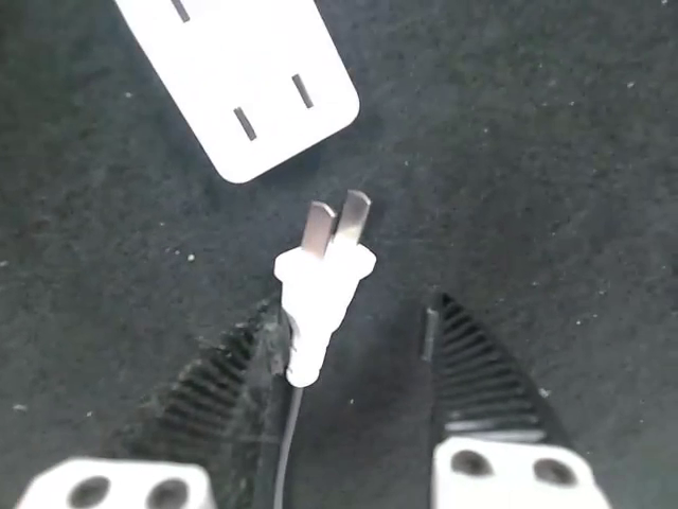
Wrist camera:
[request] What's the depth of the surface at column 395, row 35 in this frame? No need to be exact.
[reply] 106 mm
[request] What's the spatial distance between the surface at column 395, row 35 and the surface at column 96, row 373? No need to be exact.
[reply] 107 mm
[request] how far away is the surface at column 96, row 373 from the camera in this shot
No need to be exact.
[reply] 120 mm
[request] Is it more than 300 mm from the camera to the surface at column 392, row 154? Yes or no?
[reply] no
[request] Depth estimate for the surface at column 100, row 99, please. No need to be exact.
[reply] 99 mm
